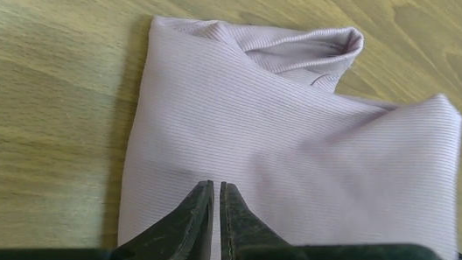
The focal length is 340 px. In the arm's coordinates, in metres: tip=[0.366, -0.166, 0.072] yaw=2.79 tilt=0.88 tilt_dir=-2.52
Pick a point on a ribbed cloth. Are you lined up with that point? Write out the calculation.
Ribbed cloth: pixel (240, 108)
Going straight down, the gripper lands at: (180, 172)
Gap right in the picture ≈ 0.033 m
Gap up in the picture ≈ 0.031 m
Picture right, in the arm's axes = (cos(yaw), sin(yaw)) = (cos(2.79), sin(2.79)) = (-0.939, 0.344)
Picture up, in the arm's axes = (-sin(yaw), cos(yaw)) = (-0.344, -0.939)
Move = gap right × picture right + gap up × picture up = 0.033 × (-0.939, 0.344) + 0.031 × (-0.344, -0.939) = (-0.042, -0.018) m
Goal = tip + move = (0.366, -0.166) + (-0.042, -0.018) = (0.324, -0.184) m
Distance to move = √((-0.042)² + (-0.018)²) = 0.046 m
Lined up (within 0.02 m)? 0.046 ≥ 0.02, so no
